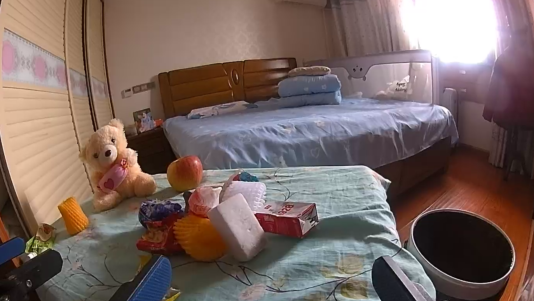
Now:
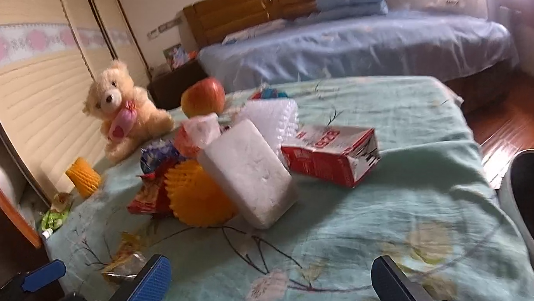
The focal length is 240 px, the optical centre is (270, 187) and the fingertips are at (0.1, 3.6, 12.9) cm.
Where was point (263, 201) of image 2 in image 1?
[248, 243]
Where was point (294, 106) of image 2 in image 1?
[264, 188]
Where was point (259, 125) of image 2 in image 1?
[246, 198]
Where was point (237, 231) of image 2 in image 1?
[226, 264]
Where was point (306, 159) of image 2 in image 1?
[271, 221]
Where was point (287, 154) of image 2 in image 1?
[258, 218]
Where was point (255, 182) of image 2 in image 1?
[244, 231]
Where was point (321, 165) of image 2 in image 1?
[281, 225]
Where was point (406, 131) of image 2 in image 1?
[338, 206]
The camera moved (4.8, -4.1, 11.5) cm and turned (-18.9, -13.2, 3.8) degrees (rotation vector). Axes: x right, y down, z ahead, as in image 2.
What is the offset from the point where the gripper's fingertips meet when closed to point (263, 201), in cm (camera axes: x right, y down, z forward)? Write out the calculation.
Match in image 1: (248, 243)
Lens distortion: small
Corrected for the turn = (248, 243) rotated by (18.9, 13.2, -3.8) degrees = (305, 162)
Parallax in x = 305 - 263 = 42 px
Pixels from centre = 305 - 270 = 35 px
Depth = (focal length · move right - pixels from centre · move ahead) / parallax = (240 · 4.8 - 35 · 11.5) / 42 = (1152 - 402.5) / 42 = 749.5 / 42 = 17.8 cm
Right of the camera = (x - centre x) · depth / focal length = (263 - 270) · 17.8 / 240 = -0.5 cm
Down from the camera = (y - centre y) · depth / focal length = (201 - 187) · 17.8 / 240 = 1.0 cm
From the fingertips = (right, down, depth) - fingertips = (-0.5, 1.0, 17.8) - (0.1, 3.6, 12.9) = (-0.6, -2.6, 4.9) cm
Would closing now pinch that exact spot? no
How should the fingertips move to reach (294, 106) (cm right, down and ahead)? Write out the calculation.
Match in image 1: (264, 188)
Lens distortion: small
Corrected for the turn = (264, 188) rotated by (18.9, 13.2, -3.8) degrees = (319, 103)
Parallax in x = 319 - 294 = 25 px
Pixels from centre = 319 - 270 = 49 px
Depth = (focal length · move right - pixels from centre · move ahead) / parallax = (240 · 4.8 - 49 · 11.5) / 25 = (1152 - 563.5) / 25 = 588.5 / 25 = 23.5 cm
Right of the camera ≈ 2.4 cm
Down from the camera ≈ -8.2 cm
From the fingertips = (right, down, depth) - fingertips = (2.4, -8.2, 23.5) - (0.1, 3.6, 12.9) = (2.3, -11.8, 10.6) cm
Would closing now pinch that exact spot? no
